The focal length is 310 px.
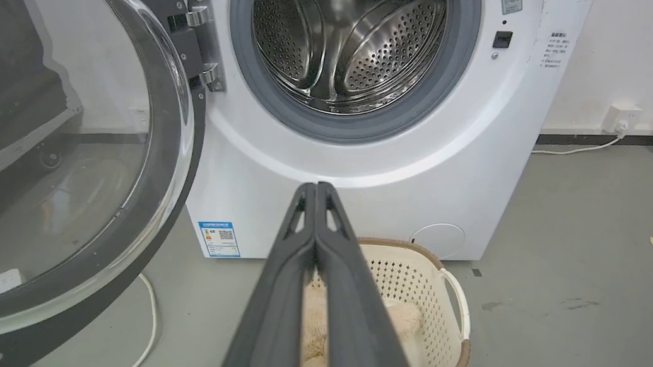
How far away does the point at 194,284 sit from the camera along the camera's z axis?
2.201ft

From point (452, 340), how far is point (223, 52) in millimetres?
533

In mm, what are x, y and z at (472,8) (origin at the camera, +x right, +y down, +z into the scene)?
(192, -230, 392)

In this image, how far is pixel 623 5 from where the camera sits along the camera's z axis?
2.711 ft

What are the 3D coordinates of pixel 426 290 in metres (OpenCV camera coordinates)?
(0.176, 0.189, 0.549)

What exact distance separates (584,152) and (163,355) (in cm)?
138.8

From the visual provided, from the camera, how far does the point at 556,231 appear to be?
2.585ft

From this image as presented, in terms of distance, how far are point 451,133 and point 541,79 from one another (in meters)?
0.143

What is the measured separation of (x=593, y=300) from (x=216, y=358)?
30.12 inches

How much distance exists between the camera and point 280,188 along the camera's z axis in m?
0.559

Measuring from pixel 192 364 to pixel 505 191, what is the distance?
638 mm

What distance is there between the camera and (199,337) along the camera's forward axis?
58.1 cm

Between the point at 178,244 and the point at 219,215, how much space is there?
238mm

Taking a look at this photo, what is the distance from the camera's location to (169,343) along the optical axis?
57.1 centimetres

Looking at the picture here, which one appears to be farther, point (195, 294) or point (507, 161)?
point (195, 294)

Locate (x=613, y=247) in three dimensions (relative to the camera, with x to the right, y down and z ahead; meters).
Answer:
(0.709, 0.159, 0.742)

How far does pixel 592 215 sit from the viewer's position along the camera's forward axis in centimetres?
83.2

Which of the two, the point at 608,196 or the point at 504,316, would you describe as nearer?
the point at 504,316

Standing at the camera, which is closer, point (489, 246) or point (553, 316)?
point (553, 316)

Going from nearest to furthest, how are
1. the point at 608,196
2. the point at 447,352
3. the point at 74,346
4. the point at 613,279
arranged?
the point at 447,352 < the point at 74,346 < the point at 613,279 < the point at 608,196

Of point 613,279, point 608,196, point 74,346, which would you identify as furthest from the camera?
point 608,196

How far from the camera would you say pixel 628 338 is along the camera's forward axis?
0.569 metres

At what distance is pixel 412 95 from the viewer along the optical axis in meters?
0.483
